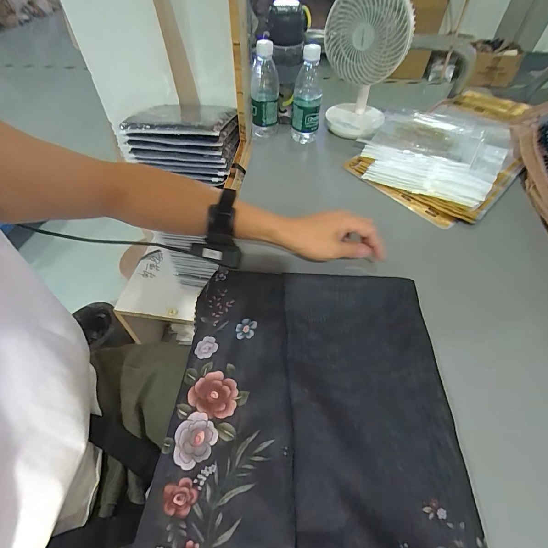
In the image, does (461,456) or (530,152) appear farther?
(530,152)

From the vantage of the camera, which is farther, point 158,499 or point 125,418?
point 125,418

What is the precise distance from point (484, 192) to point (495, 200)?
6.4cm

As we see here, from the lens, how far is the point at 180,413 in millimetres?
344

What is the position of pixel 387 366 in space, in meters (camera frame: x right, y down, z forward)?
(0.137, 0.112, 0.369)

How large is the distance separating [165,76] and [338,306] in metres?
0.60

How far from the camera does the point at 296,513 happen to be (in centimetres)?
28.1

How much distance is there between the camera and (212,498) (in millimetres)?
297

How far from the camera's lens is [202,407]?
0.35m

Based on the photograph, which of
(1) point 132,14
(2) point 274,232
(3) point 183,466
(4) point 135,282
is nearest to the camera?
(3) point 183,466

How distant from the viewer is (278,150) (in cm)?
69.9

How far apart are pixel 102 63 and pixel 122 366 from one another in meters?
0.61

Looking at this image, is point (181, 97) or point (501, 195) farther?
point (181, 97)

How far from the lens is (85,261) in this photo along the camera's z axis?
1202mm

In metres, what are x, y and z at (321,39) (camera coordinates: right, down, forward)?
(0.093, -0.458, 0.599)

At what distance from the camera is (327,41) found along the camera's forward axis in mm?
588

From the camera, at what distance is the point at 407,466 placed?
310 mm

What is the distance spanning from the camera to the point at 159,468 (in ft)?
1.02

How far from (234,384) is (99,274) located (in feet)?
3.53

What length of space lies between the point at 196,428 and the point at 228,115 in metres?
0.56

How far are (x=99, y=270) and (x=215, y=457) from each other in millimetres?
1115

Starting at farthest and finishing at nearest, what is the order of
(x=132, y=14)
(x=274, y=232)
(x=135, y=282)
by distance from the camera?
1. (x=135, y=282)
2. (x=132, y=14)
3. (x=274, y=232)

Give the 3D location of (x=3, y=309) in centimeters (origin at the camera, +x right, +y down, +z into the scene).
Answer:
(-22.3, 2.9, 25.3)
